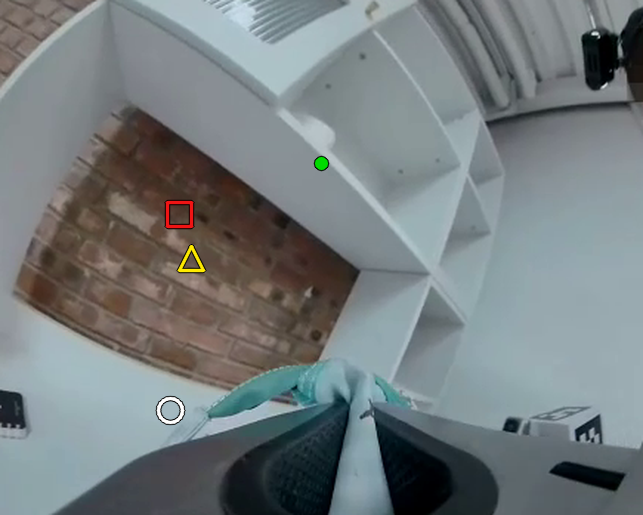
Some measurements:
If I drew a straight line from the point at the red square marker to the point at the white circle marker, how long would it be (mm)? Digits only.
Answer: 416
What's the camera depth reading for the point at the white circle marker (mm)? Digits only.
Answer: 357
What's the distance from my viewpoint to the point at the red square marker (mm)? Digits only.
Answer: 468
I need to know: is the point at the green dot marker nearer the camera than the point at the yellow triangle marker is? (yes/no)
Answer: Yes.
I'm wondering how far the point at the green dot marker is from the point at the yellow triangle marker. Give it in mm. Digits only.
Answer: 363
